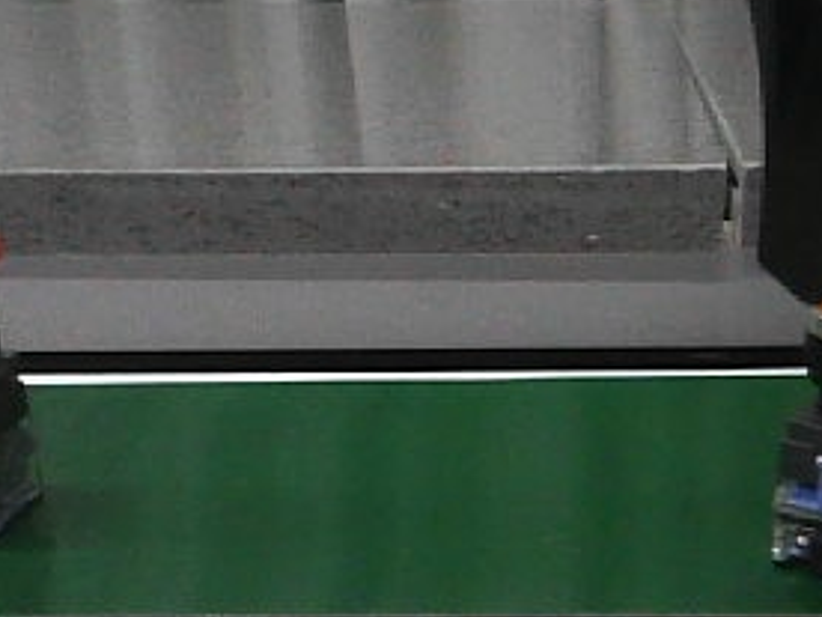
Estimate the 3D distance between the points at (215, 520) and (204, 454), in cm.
4.7
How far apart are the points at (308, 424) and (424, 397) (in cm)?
4.0
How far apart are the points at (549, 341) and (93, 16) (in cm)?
83.5
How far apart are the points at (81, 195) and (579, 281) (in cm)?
22.7
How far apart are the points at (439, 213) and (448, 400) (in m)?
0.21
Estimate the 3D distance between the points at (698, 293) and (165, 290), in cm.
24.9
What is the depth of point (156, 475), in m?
0.41
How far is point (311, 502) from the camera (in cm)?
39.7
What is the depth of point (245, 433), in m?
0.44
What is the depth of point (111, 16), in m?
1.28
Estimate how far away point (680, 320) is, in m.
0.68
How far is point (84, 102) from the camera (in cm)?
134.4
